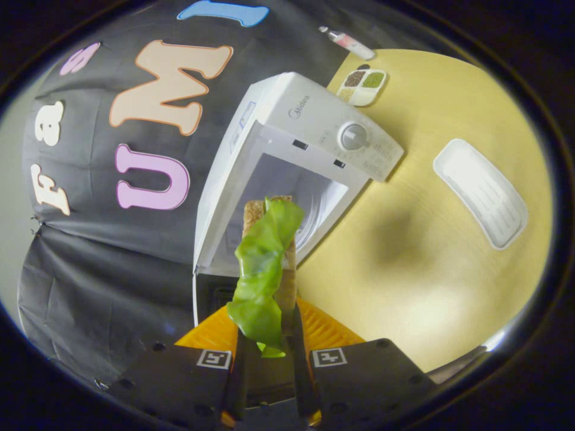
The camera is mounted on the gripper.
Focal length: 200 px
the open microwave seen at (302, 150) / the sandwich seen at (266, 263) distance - 0.204 meters.
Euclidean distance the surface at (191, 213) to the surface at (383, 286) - 0.689 meters.
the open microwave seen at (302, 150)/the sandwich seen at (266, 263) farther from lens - The open microwave.
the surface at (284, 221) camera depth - 0.116 meters.
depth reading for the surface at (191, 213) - 0.682 meters.
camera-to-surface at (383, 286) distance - 0.273 meters.
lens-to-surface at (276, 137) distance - 0.228 meters.
